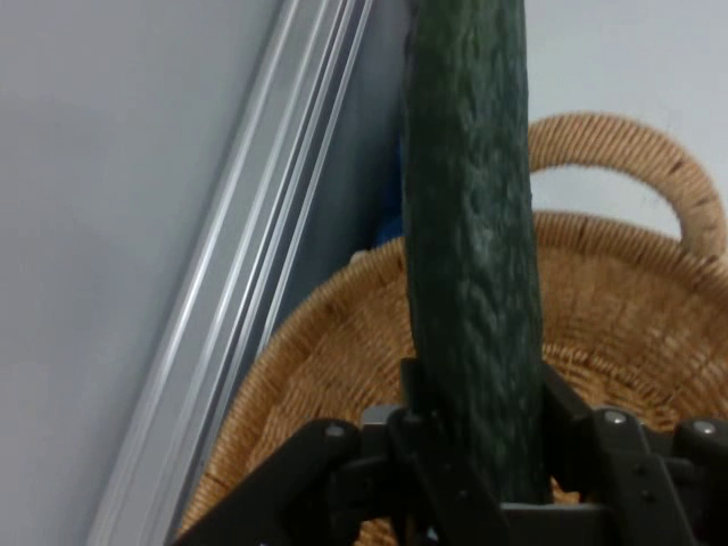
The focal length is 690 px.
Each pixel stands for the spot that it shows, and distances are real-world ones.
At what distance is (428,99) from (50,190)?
30.9cm

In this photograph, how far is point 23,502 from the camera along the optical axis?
0.39 metres

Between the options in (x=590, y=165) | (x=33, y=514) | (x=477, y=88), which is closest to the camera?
(x=477, y=88)

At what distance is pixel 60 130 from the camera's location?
0.39 meters

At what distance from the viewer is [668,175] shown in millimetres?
269

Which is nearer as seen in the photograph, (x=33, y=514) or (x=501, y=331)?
(x=501, y=331)

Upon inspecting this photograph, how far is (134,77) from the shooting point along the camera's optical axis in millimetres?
428

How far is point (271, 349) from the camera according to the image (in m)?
0.32

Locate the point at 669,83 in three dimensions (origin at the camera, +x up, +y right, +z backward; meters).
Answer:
(0.111, 0.178, -0.407)

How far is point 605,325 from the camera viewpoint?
0.33 metres

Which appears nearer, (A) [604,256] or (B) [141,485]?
(A) [604,256]

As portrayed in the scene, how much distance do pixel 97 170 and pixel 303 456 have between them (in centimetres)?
33.5

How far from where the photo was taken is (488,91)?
13.8 centimetres

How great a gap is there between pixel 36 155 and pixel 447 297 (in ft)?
1.02

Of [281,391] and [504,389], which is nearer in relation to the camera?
[504,389]

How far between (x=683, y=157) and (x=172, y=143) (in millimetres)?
320

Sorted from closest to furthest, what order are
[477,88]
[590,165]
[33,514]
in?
[477,88]
[590,165]
[33,514]

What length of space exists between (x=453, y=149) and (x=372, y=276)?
0.19m

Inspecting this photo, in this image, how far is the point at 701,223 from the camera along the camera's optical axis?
0.907 ft

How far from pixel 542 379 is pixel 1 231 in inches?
12.30

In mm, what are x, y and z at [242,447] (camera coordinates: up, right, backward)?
(-78, -54, -307)

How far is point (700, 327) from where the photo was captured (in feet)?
1.00

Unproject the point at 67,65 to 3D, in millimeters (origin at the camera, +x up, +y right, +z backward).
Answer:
(115, -165, -386)
